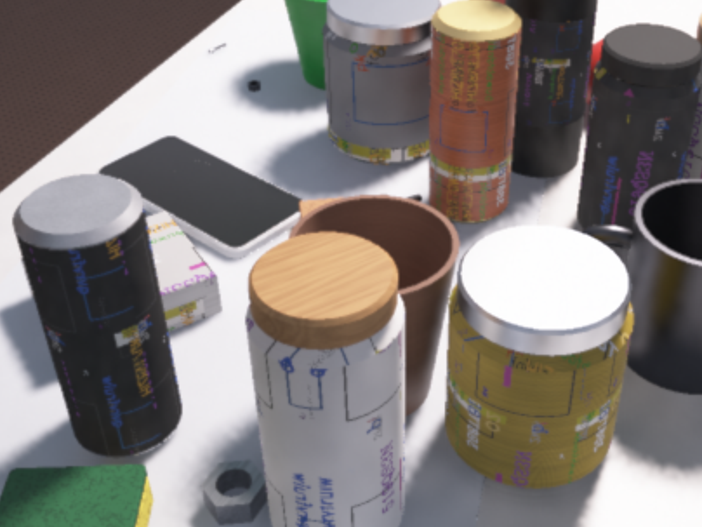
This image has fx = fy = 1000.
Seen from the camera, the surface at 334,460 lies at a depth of 0.400 metres.
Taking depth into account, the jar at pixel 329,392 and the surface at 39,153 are 2.129 metres apart.
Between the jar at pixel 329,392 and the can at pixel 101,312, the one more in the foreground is the jar.
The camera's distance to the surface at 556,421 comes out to 0.438 metres.
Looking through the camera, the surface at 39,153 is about 2.366 metres away.
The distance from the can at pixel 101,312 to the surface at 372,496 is 0.140 metres.
